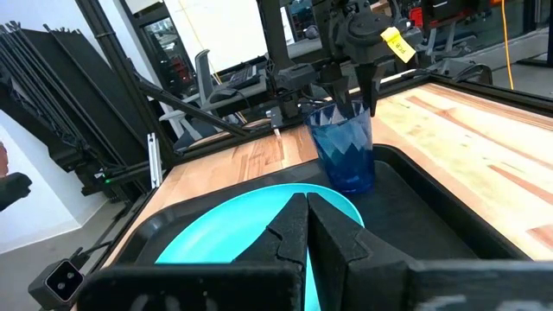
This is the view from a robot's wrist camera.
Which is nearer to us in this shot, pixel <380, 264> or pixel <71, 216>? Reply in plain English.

Between pixel <380, 264> and pixel <71, 216>, the one that comes first in depth is pixel <380, 264>.

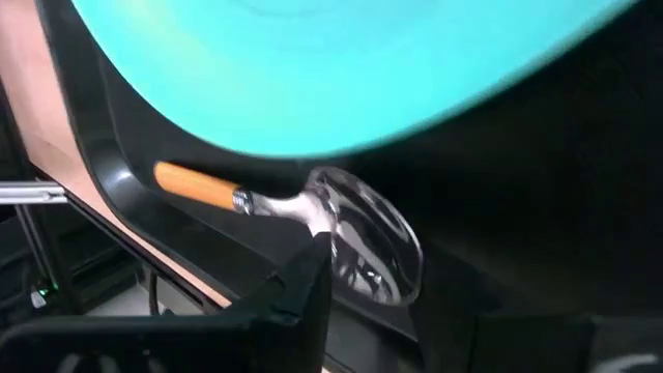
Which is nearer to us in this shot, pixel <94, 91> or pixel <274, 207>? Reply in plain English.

Between pixel <94, 91> and pixel <274, 207>, the one that comes first in depth is pixel <274, 207>.

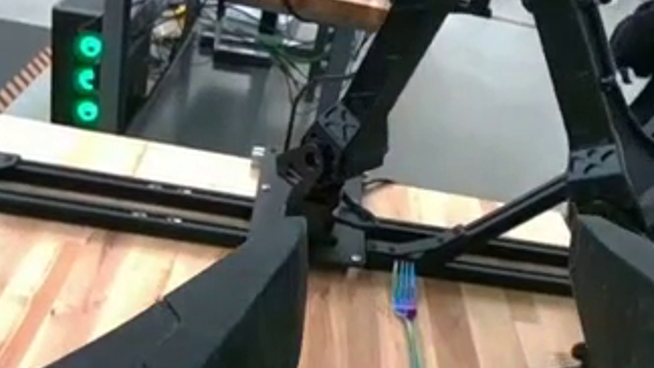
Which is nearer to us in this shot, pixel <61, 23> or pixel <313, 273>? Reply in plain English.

Between pixel <61, 23> and pixel <313, 273>, the one that comes first in depth is pixel <313, 273>.

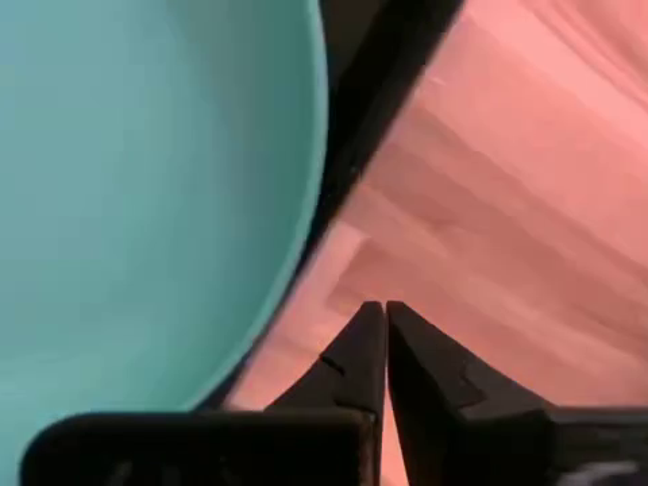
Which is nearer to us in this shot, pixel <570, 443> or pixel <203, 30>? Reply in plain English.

Between pixel <570, 443> and pixel <203, 30>, the one that comes first in depth is pixel <570, 443>.

